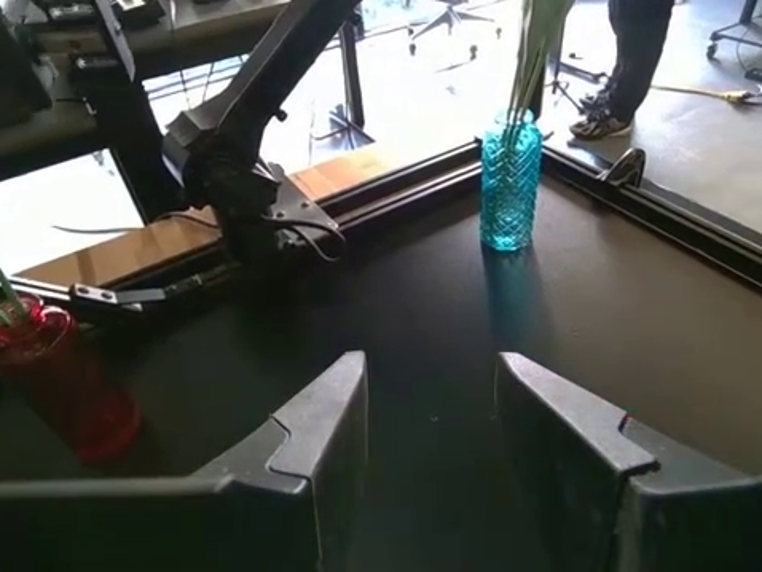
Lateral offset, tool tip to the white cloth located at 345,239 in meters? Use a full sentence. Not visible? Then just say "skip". skip
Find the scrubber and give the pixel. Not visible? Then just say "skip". skip
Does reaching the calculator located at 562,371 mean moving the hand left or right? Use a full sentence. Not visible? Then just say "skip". skip
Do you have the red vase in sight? Yes.
